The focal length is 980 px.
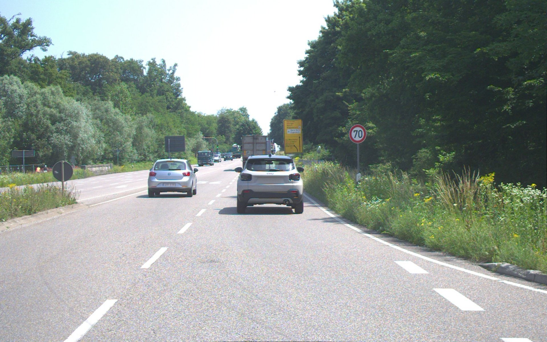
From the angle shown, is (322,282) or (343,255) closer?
(322,282)

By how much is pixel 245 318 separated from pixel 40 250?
729 centimetres

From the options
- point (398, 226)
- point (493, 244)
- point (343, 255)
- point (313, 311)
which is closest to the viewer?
point (313, 311)

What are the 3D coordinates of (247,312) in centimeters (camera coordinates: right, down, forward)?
(-25, 145, 981)

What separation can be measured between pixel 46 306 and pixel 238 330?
243cm

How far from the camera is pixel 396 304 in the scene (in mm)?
10382

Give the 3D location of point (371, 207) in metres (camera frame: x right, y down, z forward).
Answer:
(2.18, 0.85, 21.18)

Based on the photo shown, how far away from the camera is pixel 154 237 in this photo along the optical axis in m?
18.4

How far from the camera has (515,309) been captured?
1011cm

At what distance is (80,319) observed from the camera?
30.4 ft

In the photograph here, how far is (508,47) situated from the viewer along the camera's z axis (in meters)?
28.0

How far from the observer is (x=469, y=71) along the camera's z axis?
2848 cm

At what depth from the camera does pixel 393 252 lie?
15910mm

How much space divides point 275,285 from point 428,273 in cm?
252

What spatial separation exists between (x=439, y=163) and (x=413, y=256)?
3972 cm

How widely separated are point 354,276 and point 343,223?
9.76m

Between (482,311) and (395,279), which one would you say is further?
(395,279)

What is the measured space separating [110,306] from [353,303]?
256 centimetres

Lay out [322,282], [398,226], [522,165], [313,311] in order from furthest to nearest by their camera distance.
[522,165]
[398,226]
[322,282]
[313,311]

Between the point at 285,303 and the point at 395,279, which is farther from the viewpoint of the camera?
the point at 395,279

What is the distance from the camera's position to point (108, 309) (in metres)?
9.81

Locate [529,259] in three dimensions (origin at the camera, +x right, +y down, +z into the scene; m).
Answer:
(3.27, 1.15, 12.38)

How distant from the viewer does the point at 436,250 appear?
52.3 ft
